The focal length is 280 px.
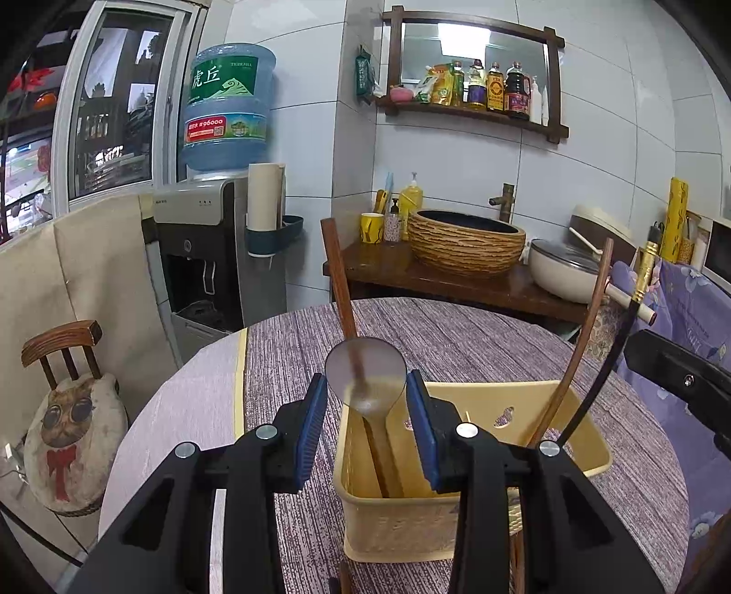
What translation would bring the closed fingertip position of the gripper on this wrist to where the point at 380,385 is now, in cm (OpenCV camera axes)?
(0.6, 0.0, -0.9)

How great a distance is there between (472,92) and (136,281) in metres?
1.292

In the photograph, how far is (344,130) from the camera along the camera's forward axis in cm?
72.8

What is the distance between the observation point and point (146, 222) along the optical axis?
0.626m

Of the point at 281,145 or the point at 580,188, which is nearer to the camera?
the point at 281,145

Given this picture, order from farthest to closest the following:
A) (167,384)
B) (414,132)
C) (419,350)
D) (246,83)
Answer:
(414,132) > (246,83) > (419,350) > (167,384)

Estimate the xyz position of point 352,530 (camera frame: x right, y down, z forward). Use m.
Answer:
(-0.007, 0.114, 0.110)

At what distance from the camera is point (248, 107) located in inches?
21.42

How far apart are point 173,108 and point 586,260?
136.1cm

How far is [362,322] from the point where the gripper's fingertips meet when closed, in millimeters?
363

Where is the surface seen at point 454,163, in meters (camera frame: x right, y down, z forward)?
(0.345, -0.562, 0.959)

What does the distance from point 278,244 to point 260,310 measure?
238 mm

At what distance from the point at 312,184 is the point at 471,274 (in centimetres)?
52.8

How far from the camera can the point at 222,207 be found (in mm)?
555

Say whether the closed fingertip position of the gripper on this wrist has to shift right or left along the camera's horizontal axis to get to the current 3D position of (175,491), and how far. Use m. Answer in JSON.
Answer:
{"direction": "left", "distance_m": 0.047}

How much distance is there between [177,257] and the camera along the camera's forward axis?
27.51 inches

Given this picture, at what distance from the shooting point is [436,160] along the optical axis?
3.196 ft

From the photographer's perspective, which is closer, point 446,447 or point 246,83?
point 446,447

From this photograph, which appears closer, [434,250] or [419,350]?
[419,350]

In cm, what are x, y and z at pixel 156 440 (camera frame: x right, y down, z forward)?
(-23.8, 15.1, 22.4)

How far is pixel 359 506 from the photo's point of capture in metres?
0.086

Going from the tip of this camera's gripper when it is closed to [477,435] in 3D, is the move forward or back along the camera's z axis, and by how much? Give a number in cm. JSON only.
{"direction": "back", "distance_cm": 5.9}

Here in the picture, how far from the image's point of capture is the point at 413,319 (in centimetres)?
51.7

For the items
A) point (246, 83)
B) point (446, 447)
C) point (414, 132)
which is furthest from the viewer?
point (414, 132)

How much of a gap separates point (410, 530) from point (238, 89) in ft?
2.768

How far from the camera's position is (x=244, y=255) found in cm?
67.4

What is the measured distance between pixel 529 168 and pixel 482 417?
110.3 cm
